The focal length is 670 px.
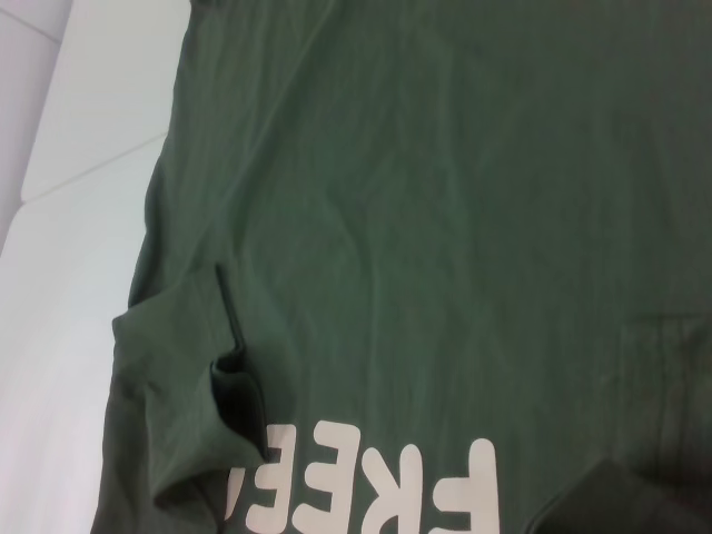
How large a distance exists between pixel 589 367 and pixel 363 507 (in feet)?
0.398

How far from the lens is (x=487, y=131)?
31.8 centimetres

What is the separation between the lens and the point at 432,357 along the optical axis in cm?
29.9

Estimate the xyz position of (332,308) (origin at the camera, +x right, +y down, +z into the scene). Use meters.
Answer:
(-0.016, 0.020, 0.355)

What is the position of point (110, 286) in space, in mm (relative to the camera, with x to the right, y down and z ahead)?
(-204, 13, 550)

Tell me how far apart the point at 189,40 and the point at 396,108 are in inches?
11.58

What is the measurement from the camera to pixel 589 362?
24.9cm

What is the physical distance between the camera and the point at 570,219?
273 mm

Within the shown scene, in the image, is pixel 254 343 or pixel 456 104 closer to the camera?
pixel 456 104

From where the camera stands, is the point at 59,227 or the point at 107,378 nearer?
the point at 107,378

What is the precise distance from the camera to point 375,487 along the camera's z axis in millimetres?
301

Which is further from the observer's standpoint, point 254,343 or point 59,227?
point 59,227

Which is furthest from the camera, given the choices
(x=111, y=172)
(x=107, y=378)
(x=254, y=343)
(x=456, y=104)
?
(x=111, y=172)

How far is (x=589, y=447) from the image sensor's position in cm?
24.0

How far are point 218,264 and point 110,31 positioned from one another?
1.413ft

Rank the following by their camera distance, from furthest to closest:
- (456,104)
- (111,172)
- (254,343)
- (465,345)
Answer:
(111,172) → (254,343) → (456,104) → (465,345)

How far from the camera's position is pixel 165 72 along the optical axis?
60.5 centimetres

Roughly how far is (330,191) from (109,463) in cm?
22.4

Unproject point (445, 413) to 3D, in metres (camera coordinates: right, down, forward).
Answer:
(0.035, 0.061, 0.286)

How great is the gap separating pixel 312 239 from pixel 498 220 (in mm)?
125

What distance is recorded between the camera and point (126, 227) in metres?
0.563

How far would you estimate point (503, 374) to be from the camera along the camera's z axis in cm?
27.2

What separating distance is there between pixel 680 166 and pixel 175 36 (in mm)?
495
